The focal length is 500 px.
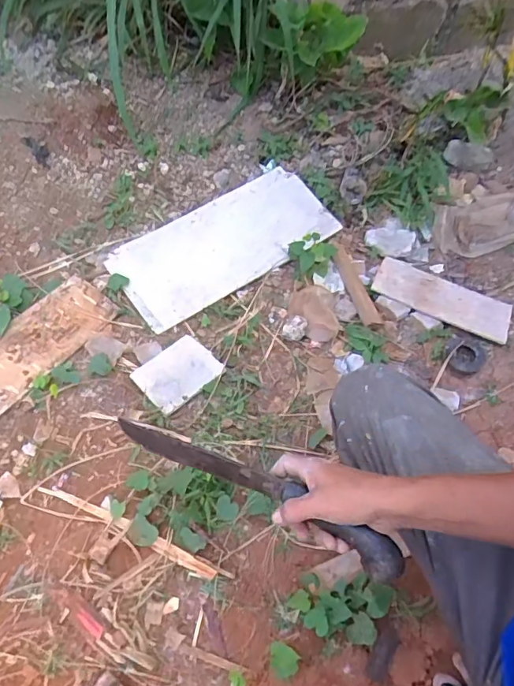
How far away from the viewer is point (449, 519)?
467mm

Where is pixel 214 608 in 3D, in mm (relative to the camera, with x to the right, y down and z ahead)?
(-68, 422, 798)

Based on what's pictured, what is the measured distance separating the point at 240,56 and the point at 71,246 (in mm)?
667

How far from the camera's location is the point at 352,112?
4.661ft

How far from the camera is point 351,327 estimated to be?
3.569 ft

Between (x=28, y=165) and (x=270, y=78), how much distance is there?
0.657m

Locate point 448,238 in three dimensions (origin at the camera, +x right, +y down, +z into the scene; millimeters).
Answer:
(495, -269, 1293)

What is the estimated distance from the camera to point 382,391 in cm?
66.1

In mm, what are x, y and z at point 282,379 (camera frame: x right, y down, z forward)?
(54, 77, 1052)

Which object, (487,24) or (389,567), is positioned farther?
(487,24)

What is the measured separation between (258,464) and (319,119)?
95.6 centimetres

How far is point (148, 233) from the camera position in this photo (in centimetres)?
116.9

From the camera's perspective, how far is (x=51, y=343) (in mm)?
1001

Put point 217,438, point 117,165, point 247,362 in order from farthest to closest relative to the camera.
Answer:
1. point 117,165
2. point 247,362
3. point 217,438

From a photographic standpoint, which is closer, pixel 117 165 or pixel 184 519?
pixel 184 519

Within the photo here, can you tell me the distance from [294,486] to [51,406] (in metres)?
0.591

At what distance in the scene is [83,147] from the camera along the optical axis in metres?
1.251

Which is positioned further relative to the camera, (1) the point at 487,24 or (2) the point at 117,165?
(1) the point at 487,24

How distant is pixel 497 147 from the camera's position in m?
1.483

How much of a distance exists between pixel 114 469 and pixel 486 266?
3.214 feet

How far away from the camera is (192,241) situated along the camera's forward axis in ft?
3.821

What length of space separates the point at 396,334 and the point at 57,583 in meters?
0.812

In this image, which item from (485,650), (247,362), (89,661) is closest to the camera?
(485,650)
